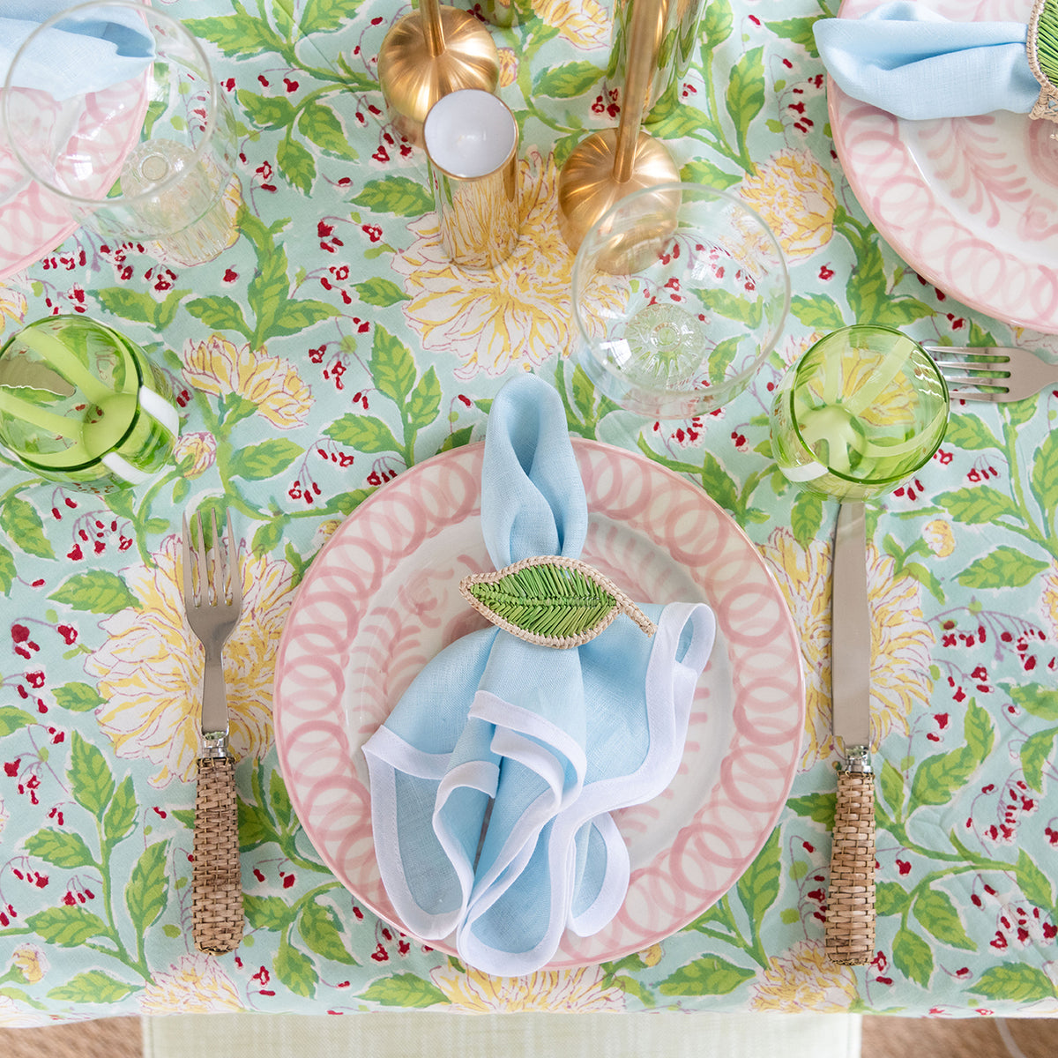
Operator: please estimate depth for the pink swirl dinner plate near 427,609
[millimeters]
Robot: That's 623 millimeters.
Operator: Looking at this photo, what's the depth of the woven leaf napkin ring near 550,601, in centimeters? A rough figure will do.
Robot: The depth is 58 centimeters.
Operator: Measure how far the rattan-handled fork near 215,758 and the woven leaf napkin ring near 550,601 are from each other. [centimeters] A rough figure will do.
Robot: Best guess: 18 centimeters.
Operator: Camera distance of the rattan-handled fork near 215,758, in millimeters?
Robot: Roughly 609 millimeters from the viewpoint.
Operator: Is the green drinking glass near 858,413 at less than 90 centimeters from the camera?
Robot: Yes.
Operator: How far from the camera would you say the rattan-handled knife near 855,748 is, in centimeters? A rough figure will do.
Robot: Depth: 62 centimeters.
